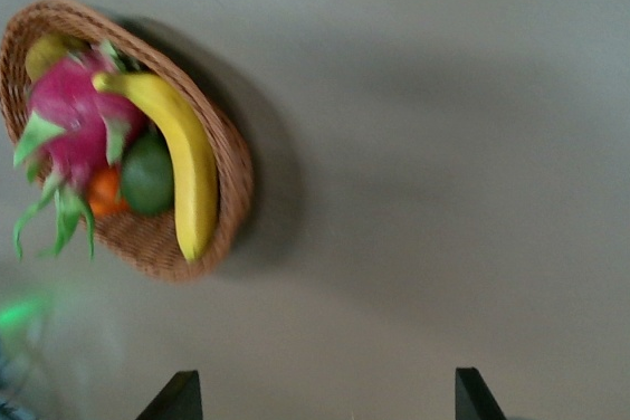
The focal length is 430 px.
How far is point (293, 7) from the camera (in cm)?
39.0
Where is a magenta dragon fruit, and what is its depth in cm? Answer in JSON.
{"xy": [79, 129], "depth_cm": 40.2}
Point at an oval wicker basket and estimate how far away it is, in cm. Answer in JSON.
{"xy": [144, 240], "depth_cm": 49.9}
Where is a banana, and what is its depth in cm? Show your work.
Location: (146, 89)
Edges: (131, 73), (214, 229)
Size in pixels = sqrt((214 - 131)^2 + (229 - 73)^2) = 177 px
Actual size: about 16.7 cm
Depth = focal length * actual size / size in pixels = 430 * 16.7 / 177 = 40.6 cm
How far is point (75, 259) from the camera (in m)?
0.66
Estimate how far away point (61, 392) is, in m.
0.81
